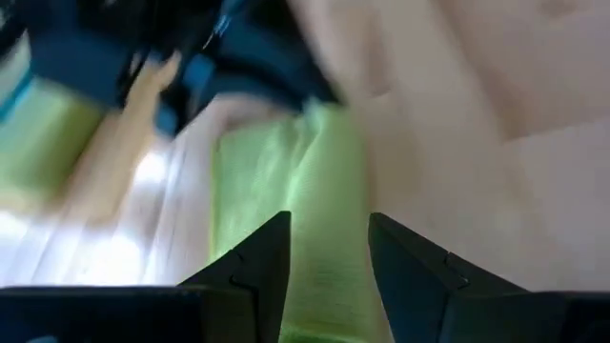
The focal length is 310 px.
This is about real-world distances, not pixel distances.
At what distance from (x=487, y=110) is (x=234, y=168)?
157mm

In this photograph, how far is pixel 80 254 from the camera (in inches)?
9.55

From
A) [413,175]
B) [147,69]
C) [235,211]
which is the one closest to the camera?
[413,175]

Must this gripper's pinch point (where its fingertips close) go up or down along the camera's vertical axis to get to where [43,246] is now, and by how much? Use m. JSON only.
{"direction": "down", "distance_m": 0.045}

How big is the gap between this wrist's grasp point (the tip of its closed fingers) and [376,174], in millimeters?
65

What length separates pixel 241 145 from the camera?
22.4 cm

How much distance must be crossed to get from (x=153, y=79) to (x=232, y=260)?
1.150 ft

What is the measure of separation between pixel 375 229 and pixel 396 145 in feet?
0.28

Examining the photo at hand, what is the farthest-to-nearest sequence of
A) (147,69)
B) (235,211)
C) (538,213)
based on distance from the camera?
(147,69), (235,211), (538,213)

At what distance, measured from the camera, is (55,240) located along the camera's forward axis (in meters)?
0.27

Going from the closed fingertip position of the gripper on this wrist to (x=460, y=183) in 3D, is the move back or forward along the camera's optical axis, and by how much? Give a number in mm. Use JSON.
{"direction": "forward", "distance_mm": 35}

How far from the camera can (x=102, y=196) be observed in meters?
0.27

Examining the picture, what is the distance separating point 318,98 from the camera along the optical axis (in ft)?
0.62

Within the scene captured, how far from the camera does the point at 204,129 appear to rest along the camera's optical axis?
0.26 meters

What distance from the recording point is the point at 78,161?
0.33 meters

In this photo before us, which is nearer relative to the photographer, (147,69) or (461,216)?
(461,216)

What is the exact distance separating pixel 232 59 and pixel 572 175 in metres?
0.17

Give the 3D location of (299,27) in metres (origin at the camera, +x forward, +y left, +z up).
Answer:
(0.171, 0.004, 0.082)

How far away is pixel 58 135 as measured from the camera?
0.31 metres

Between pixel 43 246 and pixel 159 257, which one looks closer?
pixel 159 257

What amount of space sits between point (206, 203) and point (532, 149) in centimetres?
18.8

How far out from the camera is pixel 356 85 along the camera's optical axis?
0.21 m

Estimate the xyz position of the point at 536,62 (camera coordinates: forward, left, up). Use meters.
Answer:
(0.160, -0.119, 0.059)

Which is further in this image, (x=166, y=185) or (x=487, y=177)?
(x=166, y=185)

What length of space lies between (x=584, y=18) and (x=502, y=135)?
0.08 metres

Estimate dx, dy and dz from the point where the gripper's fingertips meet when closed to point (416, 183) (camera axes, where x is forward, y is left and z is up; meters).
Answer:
(0.044, -0.044, 0.015)

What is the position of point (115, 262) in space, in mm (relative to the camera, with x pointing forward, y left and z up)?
(219, 138, -63)
